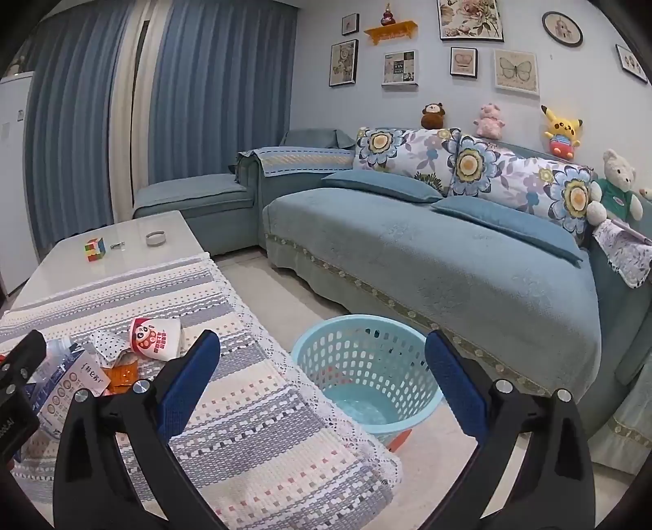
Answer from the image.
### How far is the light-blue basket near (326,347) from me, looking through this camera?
Roughly 0.496 m

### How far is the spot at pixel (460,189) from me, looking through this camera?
Roughly 1.043 m

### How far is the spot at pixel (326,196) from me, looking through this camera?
Roughly 1.148 m

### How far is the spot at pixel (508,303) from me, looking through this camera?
Roughly 0.499 m

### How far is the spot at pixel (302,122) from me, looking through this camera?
Roughly 2.252 m

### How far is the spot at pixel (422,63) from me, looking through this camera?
Roughly 1.199 m

